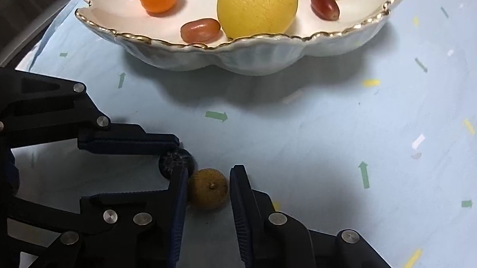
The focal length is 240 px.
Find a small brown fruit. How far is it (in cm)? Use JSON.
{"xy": [208, 187], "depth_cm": 12.2}
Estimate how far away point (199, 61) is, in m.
0.128
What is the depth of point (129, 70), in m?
0.196
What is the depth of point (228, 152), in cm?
14.4
